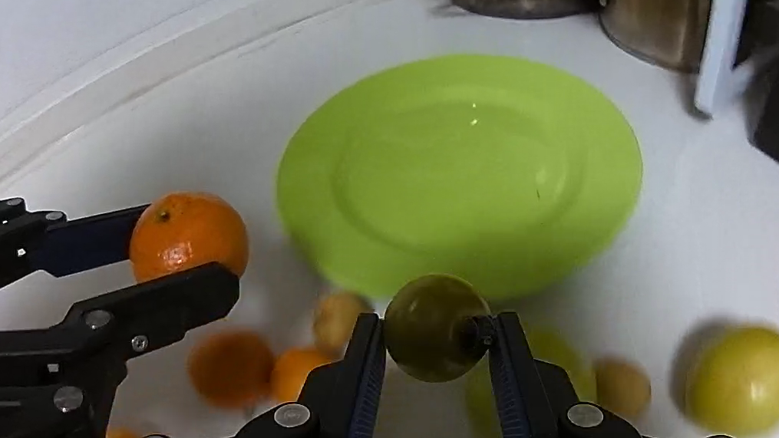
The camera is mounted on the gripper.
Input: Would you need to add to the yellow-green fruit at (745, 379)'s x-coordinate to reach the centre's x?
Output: no
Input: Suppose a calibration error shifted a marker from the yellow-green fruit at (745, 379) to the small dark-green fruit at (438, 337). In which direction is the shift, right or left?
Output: left
